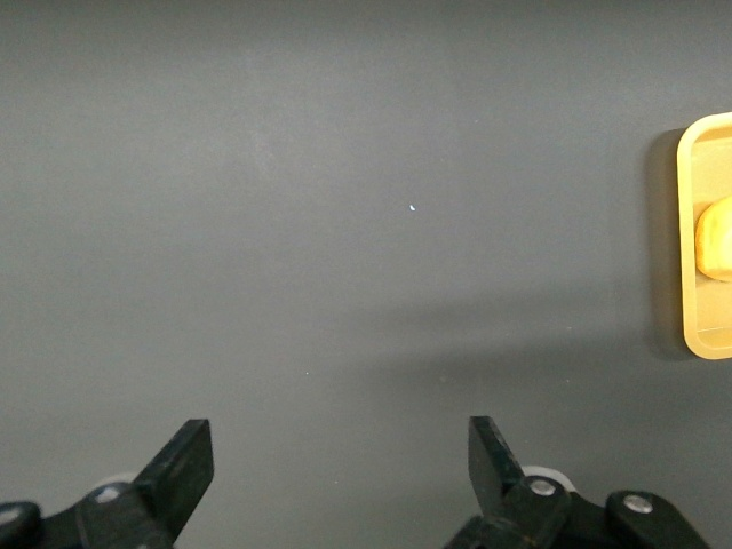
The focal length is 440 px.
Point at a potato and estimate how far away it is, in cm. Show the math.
Pixel: (715, 238)
Edges: (713, 203), (713, 279)
Size in the image = 279 - 203 = 76 px
Actual size ~ 8.4 cm
Distance from the camera = focal length * actual size / size in the image = 440 * 8.4 / 76 = 48.6 cm
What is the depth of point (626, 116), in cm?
47.7
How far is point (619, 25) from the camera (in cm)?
46.3
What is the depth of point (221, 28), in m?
0.464
